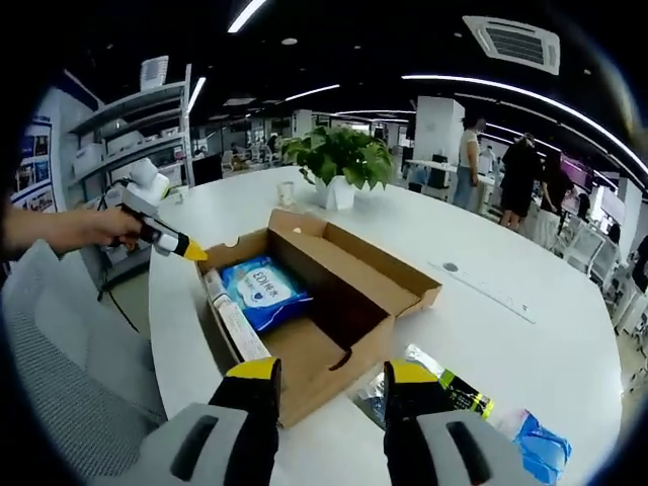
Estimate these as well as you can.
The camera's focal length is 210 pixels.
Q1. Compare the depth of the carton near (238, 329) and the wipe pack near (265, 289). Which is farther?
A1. wipe pack

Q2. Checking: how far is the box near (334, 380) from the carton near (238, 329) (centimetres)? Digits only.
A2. 12.2

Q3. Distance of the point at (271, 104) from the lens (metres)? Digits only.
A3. 5.162

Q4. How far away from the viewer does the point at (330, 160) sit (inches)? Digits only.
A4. 22.6

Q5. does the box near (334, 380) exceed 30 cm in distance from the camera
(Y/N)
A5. N

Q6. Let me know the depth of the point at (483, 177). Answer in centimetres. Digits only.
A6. 255.7

